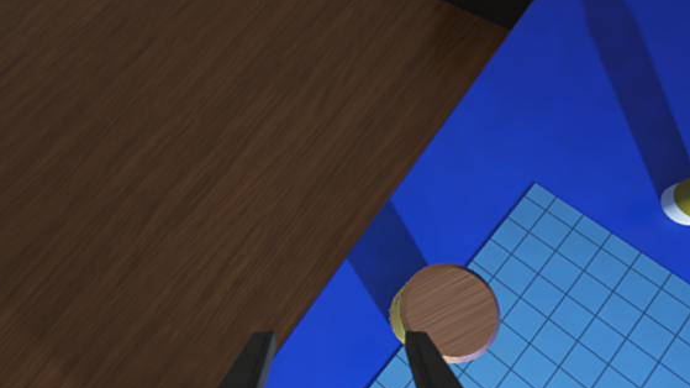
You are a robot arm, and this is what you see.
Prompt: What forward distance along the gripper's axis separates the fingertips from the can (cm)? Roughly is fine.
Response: Roughly 10 cm.

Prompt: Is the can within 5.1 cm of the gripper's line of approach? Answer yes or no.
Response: No.

